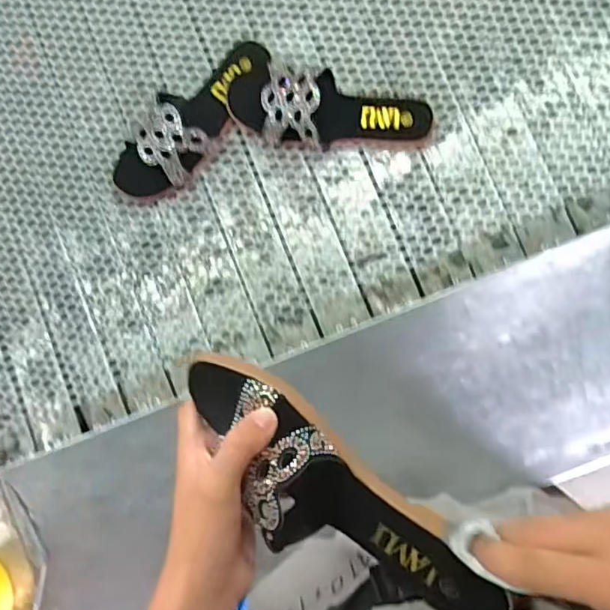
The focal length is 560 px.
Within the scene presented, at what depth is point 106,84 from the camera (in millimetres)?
722

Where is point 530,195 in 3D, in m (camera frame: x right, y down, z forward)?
(0.272, -0.131, 0.680)

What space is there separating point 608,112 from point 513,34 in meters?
0.148

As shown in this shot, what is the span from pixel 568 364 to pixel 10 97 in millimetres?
773

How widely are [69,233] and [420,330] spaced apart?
18.14 inches

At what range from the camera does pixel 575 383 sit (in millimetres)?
641

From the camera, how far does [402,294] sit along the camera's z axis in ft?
2.259

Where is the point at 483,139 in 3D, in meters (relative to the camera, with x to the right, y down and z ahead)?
(0.218, -0.202, 0.691)

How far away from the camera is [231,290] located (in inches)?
27.48

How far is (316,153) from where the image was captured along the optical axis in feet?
2.298

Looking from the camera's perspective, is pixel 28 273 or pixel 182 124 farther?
pixel 28 273

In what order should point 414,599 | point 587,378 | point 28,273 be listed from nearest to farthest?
point 414,599
point 587,378
point 28,273

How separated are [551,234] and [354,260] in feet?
0.777

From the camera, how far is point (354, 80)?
2.307ft

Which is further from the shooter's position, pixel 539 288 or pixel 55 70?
pixel 55 70

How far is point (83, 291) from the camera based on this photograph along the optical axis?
0.721m

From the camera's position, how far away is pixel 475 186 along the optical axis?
0.684 meters

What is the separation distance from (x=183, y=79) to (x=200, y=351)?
34.9cm

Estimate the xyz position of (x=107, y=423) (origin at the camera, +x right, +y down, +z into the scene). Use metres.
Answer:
(-0.250, 0.149, 0.705)

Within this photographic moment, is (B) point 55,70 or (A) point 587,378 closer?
(A) point 587,378

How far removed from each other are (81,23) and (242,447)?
2.121 feet

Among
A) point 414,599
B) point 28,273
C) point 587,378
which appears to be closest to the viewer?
point 414,599

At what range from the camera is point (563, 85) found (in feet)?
2.244
